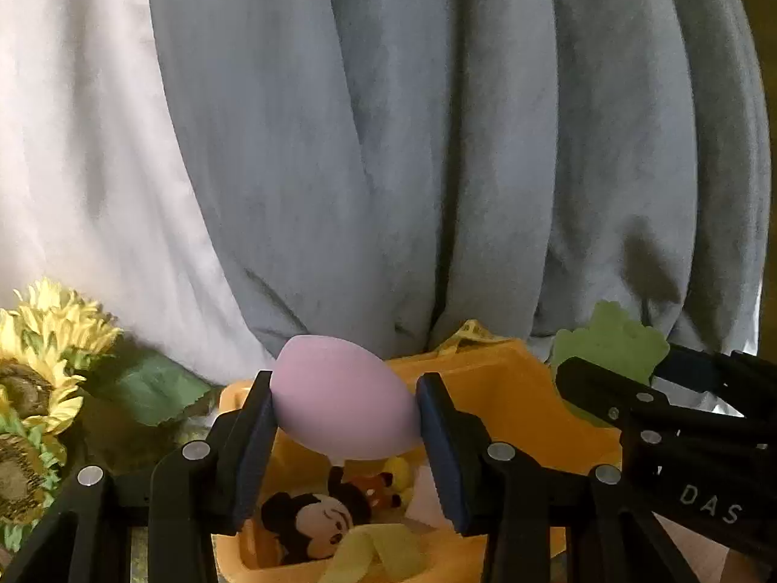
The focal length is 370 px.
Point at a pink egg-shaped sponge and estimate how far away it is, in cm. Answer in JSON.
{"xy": [344, 402], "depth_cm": 10.5}
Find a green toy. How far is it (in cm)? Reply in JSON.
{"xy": [619, 345], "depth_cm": 12.8}
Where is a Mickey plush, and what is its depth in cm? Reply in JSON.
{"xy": [317, 520], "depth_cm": 25.0}
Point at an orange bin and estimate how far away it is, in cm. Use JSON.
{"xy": [547, 420], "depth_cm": 28.7}
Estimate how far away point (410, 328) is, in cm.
36.4
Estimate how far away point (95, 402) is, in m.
0.235
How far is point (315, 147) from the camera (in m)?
0.248
